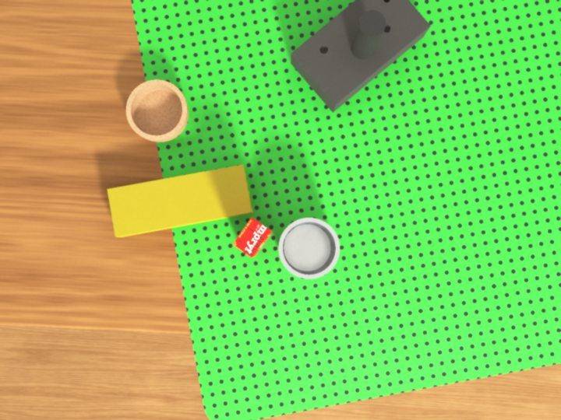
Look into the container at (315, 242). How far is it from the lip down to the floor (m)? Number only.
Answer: 0.04
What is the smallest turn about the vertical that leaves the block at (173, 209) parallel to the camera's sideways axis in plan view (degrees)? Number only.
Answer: 10
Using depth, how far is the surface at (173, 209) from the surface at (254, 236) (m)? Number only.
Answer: 0.08
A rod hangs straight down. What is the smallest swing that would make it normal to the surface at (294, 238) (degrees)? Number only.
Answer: 0
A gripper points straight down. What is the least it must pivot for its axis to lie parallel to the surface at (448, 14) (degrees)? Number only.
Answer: 90
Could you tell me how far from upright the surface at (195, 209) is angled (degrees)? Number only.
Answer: 90
